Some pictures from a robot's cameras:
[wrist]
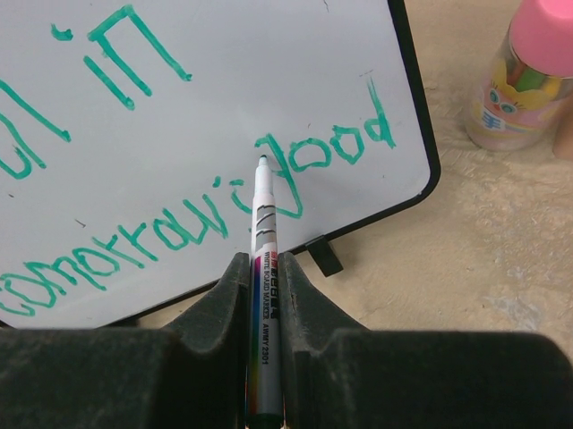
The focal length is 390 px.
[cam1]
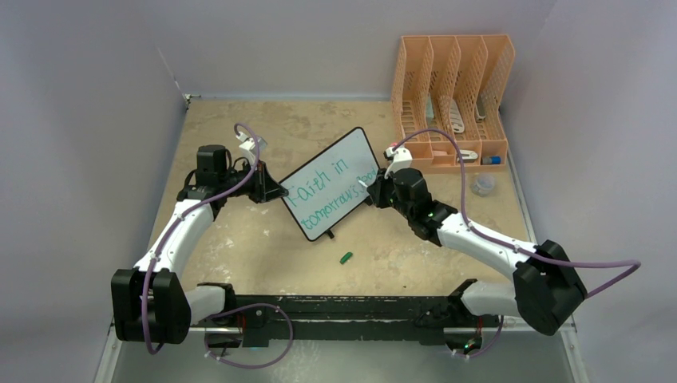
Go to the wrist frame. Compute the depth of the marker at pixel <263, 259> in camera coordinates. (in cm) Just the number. 13.0
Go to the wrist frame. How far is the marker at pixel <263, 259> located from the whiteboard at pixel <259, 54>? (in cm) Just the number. 9.0
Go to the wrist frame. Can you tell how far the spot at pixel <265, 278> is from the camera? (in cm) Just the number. 12.0
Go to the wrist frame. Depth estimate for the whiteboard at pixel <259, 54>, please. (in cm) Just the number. 16.4
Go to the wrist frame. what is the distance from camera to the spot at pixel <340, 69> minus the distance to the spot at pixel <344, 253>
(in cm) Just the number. -9.1
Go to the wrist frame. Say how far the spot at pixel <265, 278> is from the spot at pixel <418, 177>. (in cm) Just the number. 13.4
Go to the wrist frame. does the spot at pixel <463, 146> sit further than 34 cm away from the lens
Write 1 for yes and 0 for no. 0
